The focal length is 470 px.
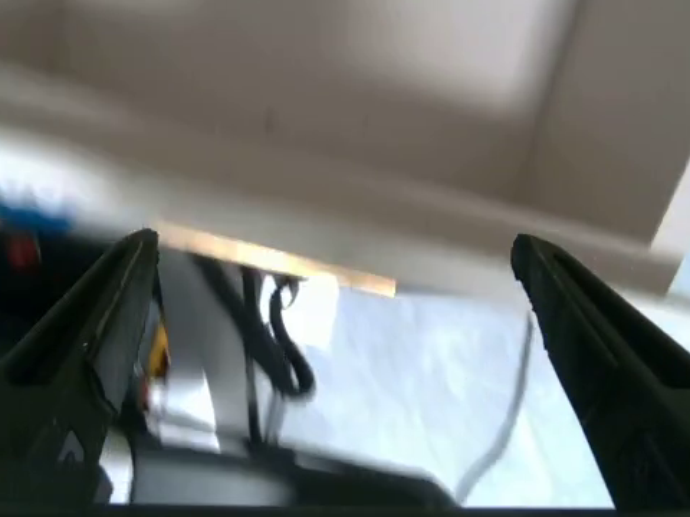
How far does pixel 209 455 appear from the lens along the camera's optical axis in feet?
0.886

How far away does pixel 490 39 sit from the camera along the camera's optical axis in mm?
329

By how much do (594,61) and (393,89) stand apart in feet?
0.405

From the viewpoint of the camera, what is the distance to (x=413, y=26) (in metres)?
0.320

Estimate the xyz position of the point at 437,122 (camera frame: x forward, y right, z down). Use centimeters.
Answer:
(33.5, 6.4, -9.5)

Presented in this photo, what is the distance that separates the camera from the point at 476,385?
768 millimetres

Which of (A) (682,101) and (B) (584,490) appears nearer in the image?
(A) (682,101)

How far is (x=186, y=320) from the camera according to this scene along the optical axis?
0.481 meters

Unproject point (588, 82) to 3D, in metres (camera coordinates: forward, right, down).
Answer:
(0.305, 0.150, -0.110)

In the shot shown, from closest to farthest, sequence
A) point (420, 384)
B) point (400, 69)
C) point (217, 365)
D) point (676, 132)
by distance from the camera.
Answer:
point (676, 132) < point (400, 69) < point (217, 365) < point (420, 384)

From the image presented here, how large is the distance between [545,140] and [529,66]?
52 mm

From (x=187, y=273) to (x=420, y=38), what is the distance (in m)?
0.303

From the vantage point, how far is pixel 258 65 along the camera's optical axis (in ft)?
1.017

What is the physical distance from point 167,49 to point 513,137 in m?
0.245

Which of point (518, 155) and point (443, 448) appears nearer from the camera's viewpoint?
point (518, 155)

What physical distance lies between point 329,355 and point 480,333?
9.20 inches

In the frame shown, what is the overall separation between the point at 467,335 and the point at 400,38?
518 millimetres

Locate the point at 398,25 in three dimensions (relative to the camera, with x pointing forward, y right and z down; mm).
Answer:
(318, 35, -157)

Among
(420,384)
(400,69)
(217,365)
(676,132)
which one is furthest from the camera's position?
(420,384)

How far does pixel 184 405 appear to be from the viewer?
0.510 m

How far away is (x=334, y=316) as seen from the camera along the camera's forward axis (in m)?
0.699

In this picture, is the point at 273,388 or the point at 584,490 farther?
the point at 584,490

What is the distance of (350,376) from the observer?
2.419 ft
